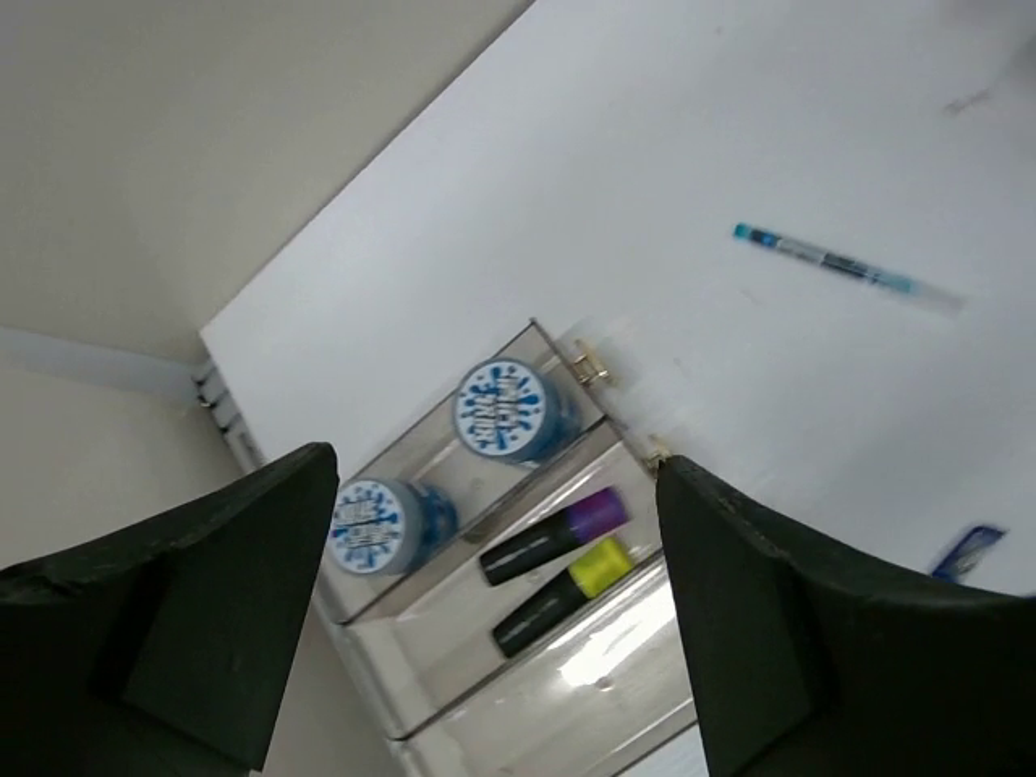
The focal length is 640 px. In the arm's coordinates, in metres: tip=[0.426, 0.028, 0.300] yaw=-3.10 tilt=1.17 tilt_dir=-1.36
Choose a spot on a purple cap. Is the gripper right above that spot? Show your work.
Purple cap: at (599, 513)
Where the gripper would land: (678, 525)
Error right in the picture ≈ -0.046 m
Error up in the picture ≈ 0.008 m
Picture right, in the arm's axes = (cos(yaw), sin(yaw)) = (cos(-3.10), sin(-3.10)) = (-0.999, -0.042)
Picture up, in the arm's axes = (-sin(yaw), cos(yaw)) = (0.042, -0.999)
Move = error right × picture right + error up × picture up = -0.046 × (-0.999, -0.042) + 0.008 × (0.042, -0.999) = (0.046, -0.006) m
Goal = tip + move = (0.426, 0.028) + (0.046, -0.006) = (0.472, 0.022) m
Length of the move = √(0.046² + (-0.006)²) = 0.046 m
Lined up (within 0.02 m)? 0.046 ≥ 0.02, so no
